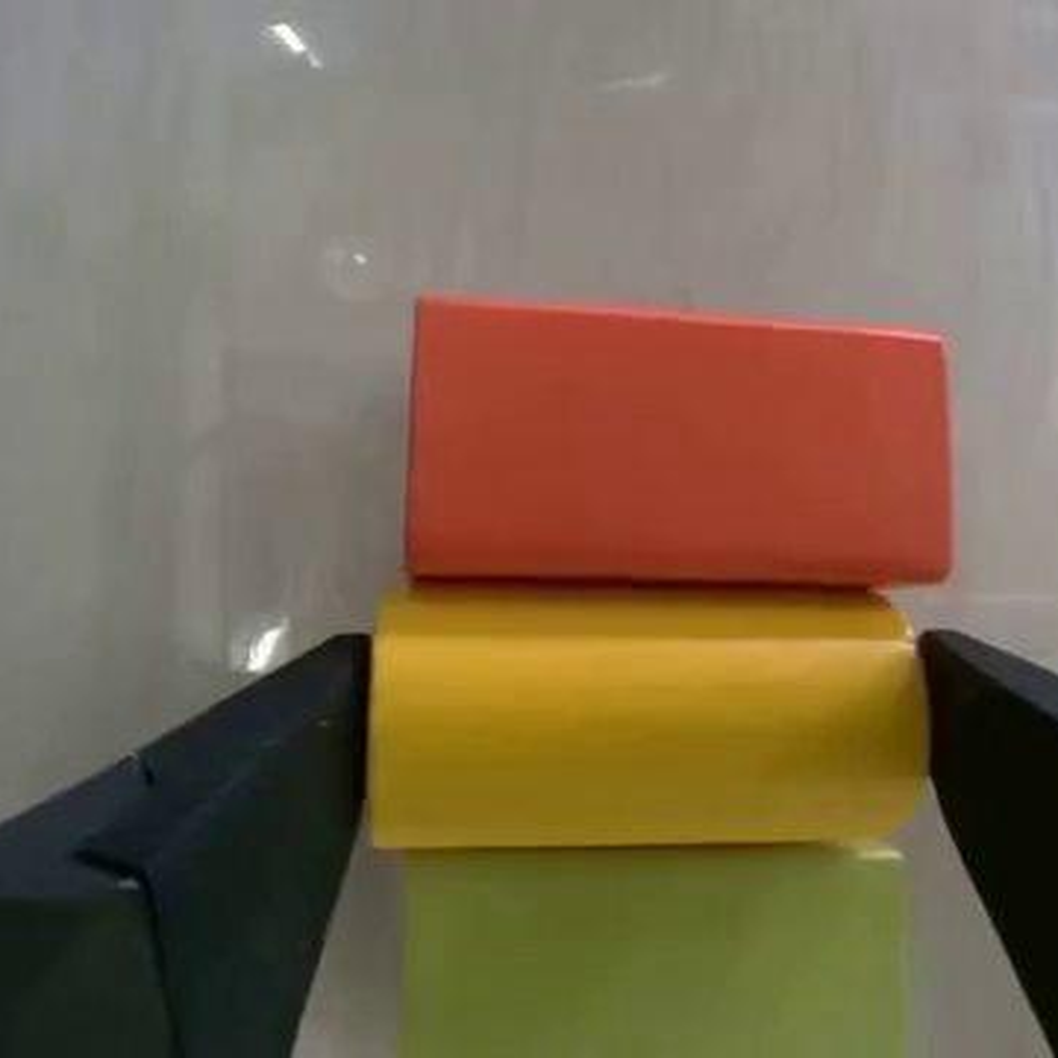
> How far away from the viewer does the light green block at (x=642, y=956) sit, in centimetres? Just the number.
10.2
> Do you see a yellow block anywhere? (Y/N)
Y.
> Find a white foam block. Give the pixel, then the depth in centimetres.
No white foam block in view.
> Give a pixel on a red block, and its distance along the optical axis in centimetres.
(x=680, y=439), 9.9 cm
